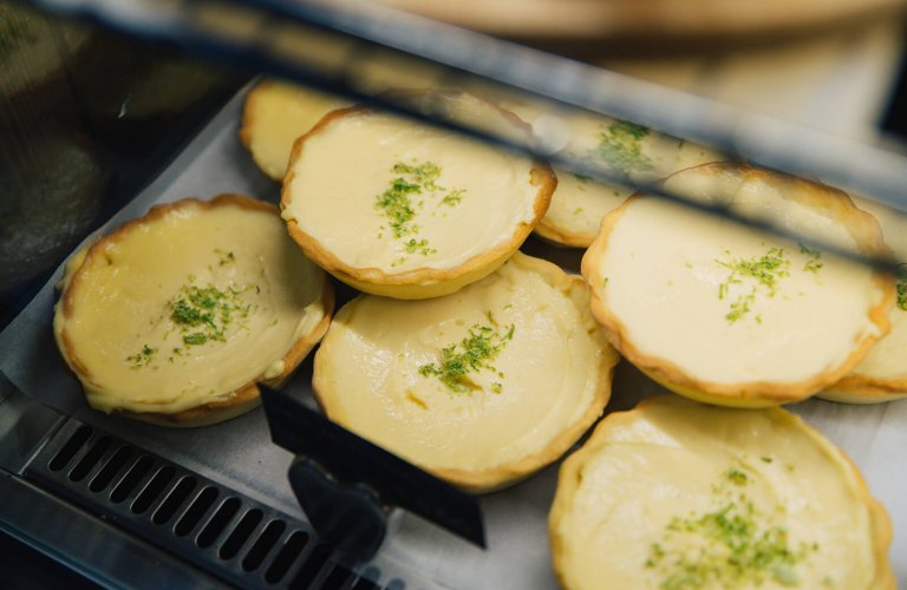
What distance is the small pie located at (738, 287) from the camera at?
(a) 20.7 centimetres (b) 40.1 centimetres (c) 10.7 centimetres
-> (b)
depth of the point at (60, 445)
(a) 40.8 centimetres (b) 64.1 centimetres
-> (a)
Estimate depth: the lime zest sprinkle located at (726, 544).
(a) 36.3 centimetres (b) 63.9 centimetres (c) 198.0 centimetres (d) 112.5 centimetres
-> (a)
What's the camera depth reading for the green lime zest located at (470, 358)?
(a) 65.7 centimetres (b) 105.2 centimetres (c) 41.1 centimetres
-> (c)
How far off is the point at (332, 399) from whoever took this picture?
(a) 9.3 centimetres (b) 19.2 centimetres (c) 39.9 centimetres
-> (c)
What's the depth of the point at (280, 327) in this frame?
(a) 28.5 centimetres (b) 42.4 centimetres
-> (b)
How far does the point at (823, 141) lie from the point of view of this shot?
(a) 26.8 centimetres (b) 15.5 centimetres (c) 5.2 centimetres (d) 9.0 centimetres
-> (a)
Compute the norm of the vector from the small pie located at (738, 287) to the point at (823, 141).
(a) 27.7 centimetres (b) 56.4 centimetres (c) 6.7 centimetres (d) 13.6 centimetres
-> (d)
